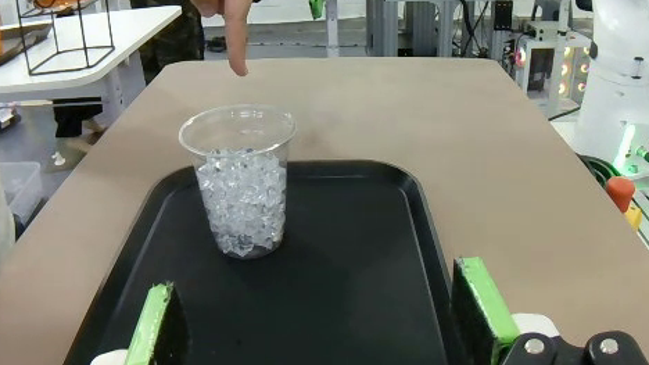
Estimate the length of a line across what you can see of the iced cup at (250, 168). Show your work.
Real size ≈ 12.4 cm
Opposite edges: (229, 108), (277, 247)
Apparent size = √((277 − 229)² + (247 − 108)²) = 147 px
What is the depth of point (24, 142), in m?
2.545
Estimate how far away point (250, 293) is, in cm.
37.1
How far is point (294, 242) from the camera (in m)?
0.426
